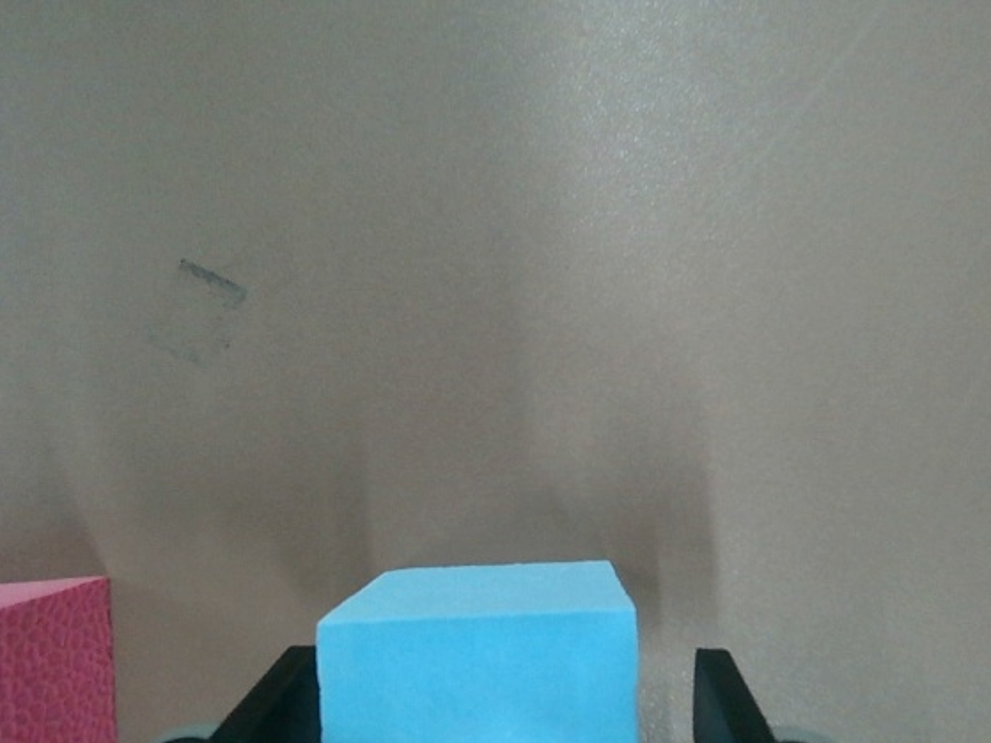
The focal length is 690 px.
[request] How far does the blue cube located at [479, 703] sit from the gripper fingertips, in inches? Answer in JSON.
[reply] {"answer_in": 2.0}
